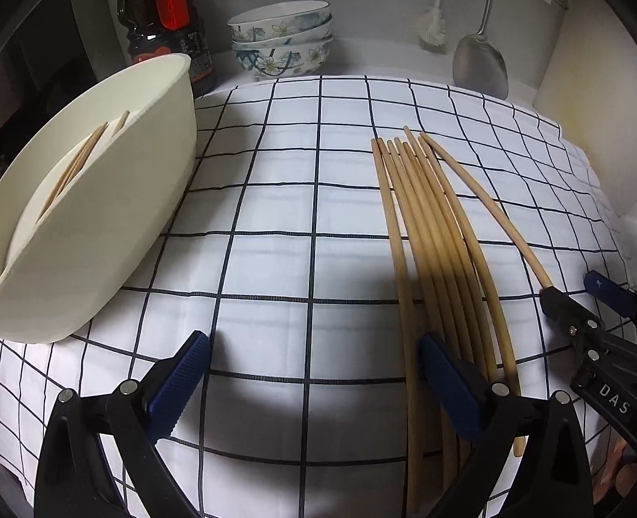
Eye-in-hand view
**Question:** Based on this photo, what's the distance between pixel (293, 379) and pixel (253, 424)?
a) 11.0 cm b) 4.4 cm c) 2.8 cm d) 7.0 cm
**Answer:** c) 2.8 cm

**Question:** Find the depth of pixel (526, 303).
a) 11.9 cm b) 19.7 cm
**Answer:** a) 11.9 cm

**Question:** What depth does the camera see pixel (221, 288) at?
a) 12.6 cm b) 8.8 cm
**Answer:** a) 12.6 cm

